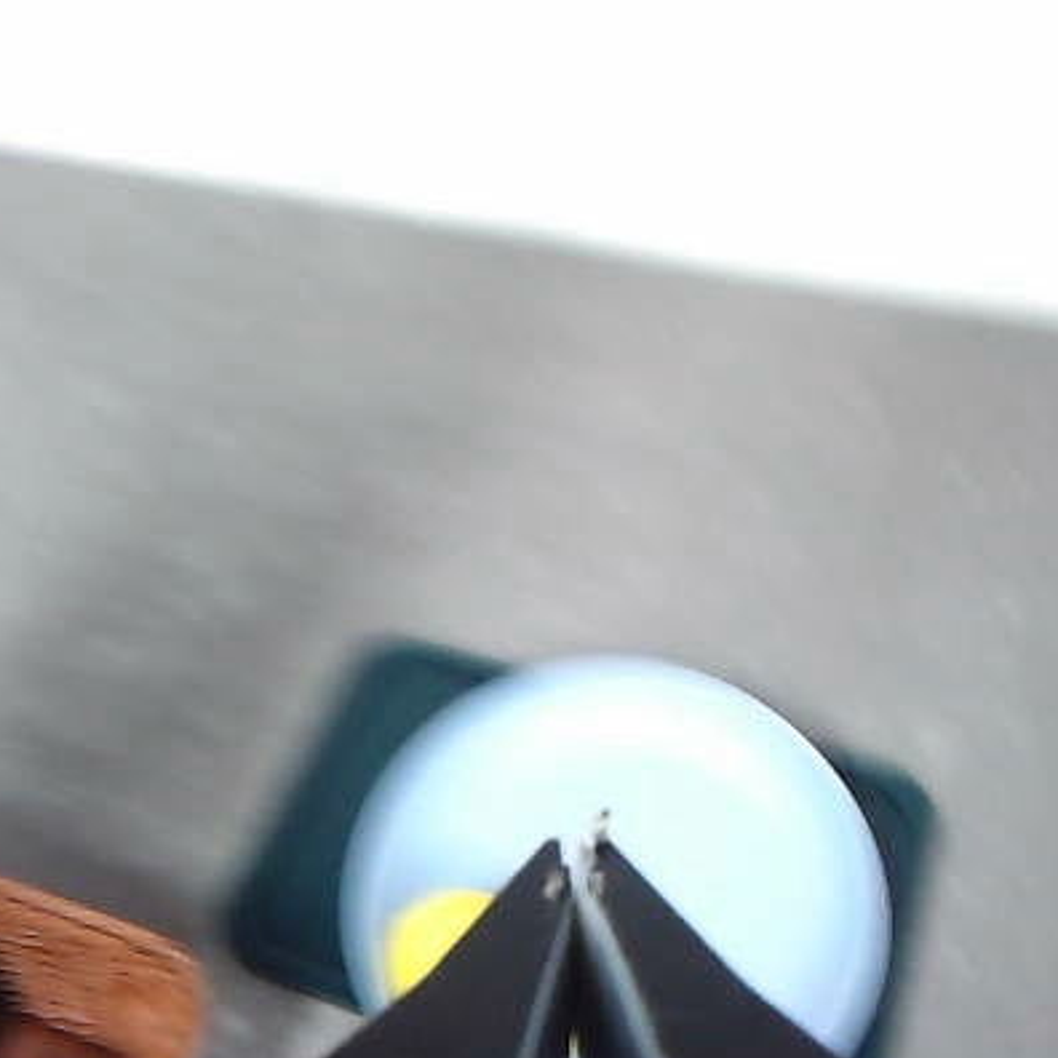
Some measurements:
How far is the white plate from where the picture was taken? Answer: Maybe 486 mm.
